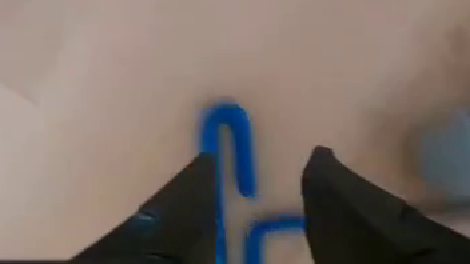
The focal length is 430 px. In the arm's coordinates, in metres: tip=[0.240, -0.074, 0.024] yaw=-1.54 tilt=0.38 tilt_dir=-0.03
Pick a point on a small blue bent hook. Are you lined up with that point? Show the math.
Small blue bent hook: at (245, 158)
Where the gripper would land: (247, 158)
Error right in the picture ≈ -0.001 m
Error up in the picture ≈ 0.000 m
Picture right, in the arm's axes = (cos(yaw), sin(yaw)) = (cos(-1.54), sin(-1.54)) = (0.031, -1.000)
Picture up, in the arm's axes = (-sin(yaw), cos(yaw)) = (1.000, 0.031)
Move = error right × picture right + error up × picture up = -0.001 × (0.031, -1.000) + 0.000 × (1.000, 0.031) = (0.000, 0.001) m
Target = tip + move = (0.240, -0.074) + (0.000, 0.001) = (0.240, -0.073) m
Length of the move = √(0.000² + 0.001²) = 0.001 m
Lined up (within 0.02 m)? 0.001 < 0.02, so yes
